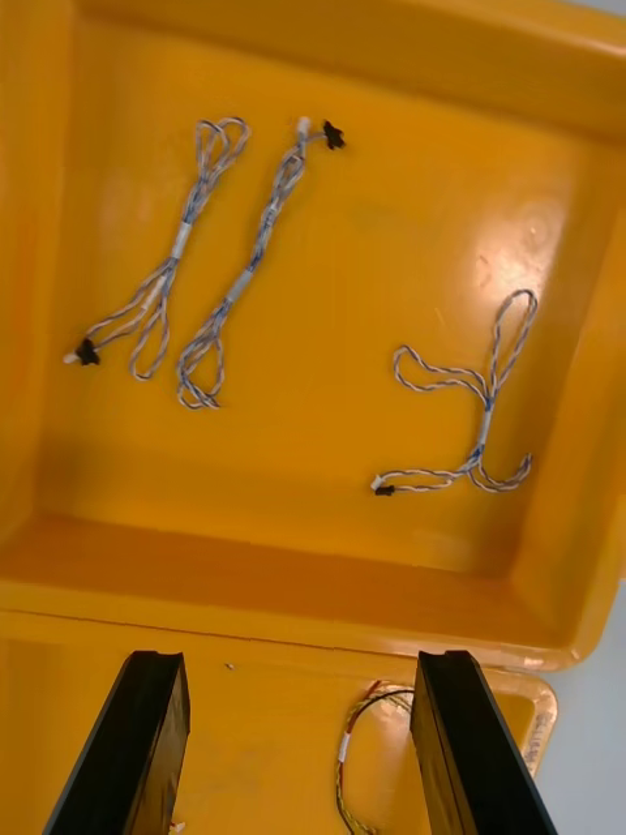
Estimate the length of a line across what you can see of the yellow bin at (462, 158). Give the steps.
True span ~ 30.6 cm
Opposite edges: (313, 7), (313, 645)
Apparent span = 645 - 7 = 638 px
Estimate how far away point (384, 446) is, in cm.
31.0
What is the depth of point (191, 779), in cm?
35.2
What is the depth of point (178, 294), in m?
0.281
